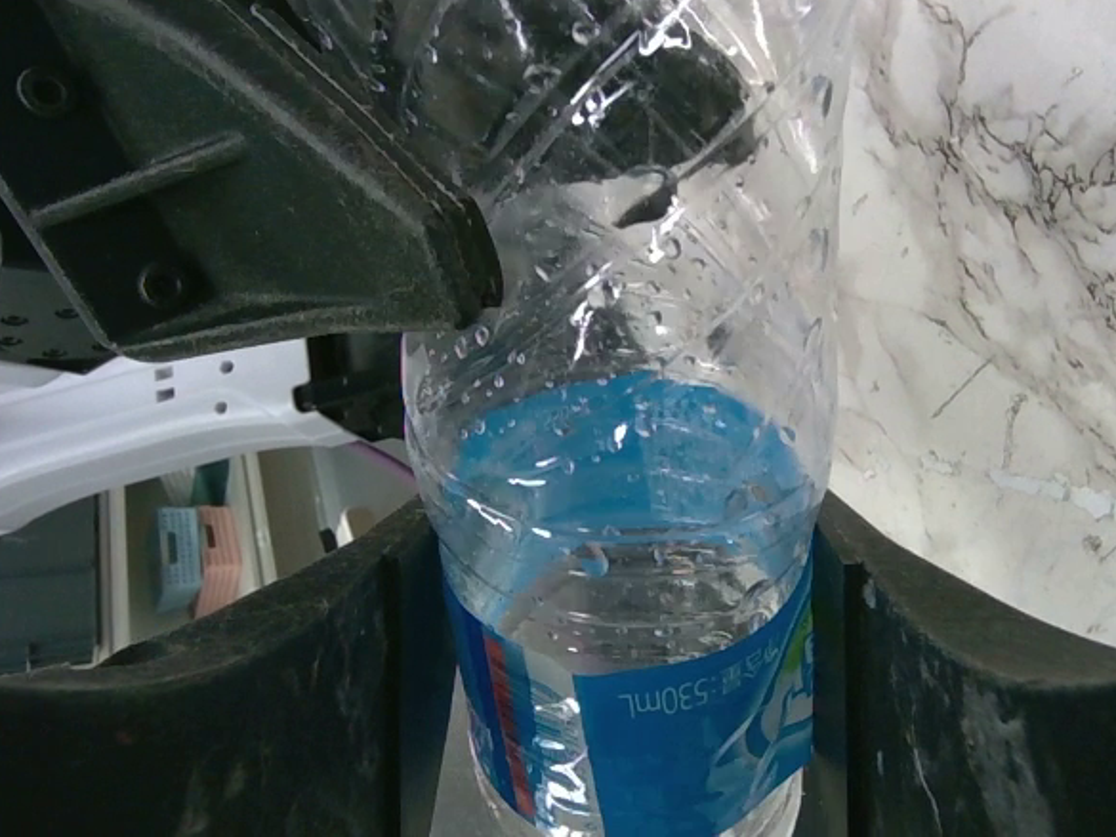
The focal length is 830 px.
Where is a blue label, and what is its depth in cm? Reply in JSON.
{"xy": [695, 723], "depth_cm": 9.9}
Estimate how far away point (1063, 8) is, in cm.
25.5
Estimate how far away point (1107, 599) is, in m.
0.246
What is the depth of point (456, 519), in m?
0.103
